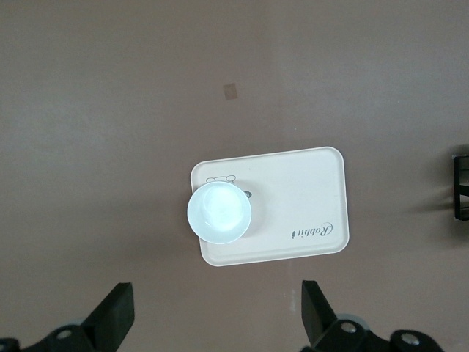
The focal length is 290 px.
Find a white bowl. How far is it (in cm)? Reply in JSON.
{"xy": [218, 208], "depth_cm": 56.3}
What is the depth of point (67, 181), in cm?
57.9
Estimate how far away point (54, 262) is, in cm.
60.0
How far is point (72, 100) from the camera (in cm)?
55.8
